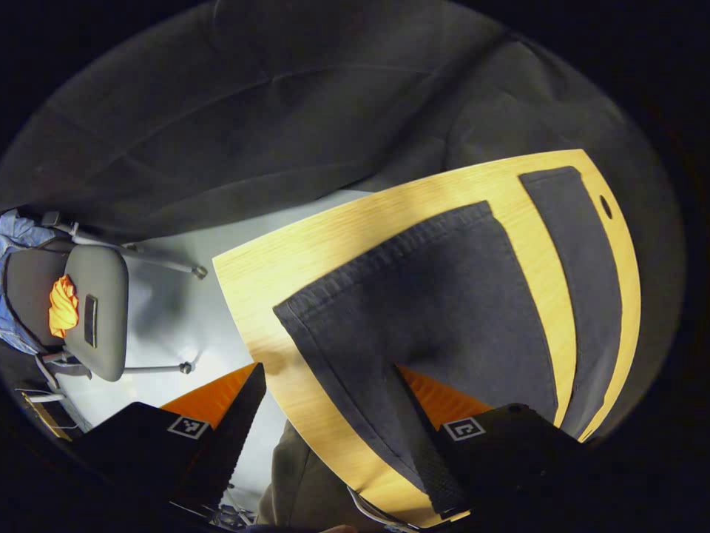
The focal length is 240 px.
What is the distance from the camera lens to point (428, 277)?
7.19 inches

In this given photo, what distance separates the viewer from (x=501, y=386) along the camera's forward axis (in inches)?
6.67

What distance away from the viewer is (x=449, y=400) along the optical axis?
3.65 inches

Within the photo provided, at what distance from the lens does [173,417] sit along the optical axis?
0.053 m

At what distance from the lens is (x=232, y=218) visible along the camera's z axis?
2.925ft

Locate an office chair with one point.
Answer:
(91, 310)

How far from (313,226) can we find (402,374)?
0.139m

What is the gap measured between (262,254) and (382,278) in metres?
0.097

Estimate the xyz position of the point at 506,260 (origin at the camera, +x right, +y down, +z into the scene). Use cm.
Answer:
(14.7, -0.8, 19.4)

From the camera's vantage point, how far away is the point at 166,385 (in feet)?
2.623

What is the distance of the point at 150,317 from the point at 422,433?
133.1 centimetres

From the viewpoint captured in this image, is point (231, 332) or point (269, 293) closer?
point (269, 293)

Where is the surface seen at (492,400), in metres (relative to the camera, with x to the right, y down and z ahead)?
(0.139, 0.144, 0.166)

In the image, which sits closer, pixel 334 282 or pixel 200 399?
pixel 200 399

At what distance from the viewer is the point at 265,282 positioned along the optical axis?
17.4cm

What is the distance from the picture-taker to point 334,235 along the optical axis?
184mm

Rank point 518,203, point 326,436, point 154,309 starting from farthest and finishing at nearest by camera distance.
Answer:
1. point 154,309
2. point 518,203
3. point 326,436

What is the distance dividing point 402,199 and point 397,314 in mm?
109
